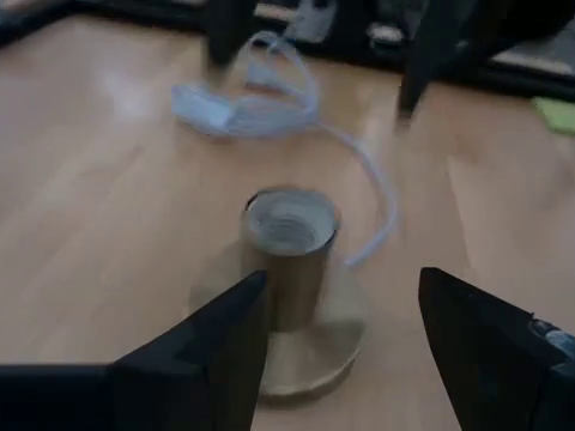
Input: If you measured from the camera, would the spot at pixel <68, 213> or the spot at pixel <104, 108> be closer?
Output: That would be the spot at pixel <68, 213>.
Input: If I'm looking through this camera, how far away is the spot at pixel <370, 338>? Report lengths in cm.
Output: Maybe 21.2cm.
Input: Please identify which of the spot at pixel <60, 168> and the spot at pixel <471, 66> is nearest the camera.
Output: The spot at pixel <60, 168> is closer.
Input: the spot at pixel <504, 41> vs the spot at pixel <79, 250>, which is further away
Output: The spot at pixel <79, 250>.
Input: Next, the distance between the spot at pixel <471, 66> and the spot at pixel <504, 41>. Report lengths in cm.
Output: 36.6cm or so.
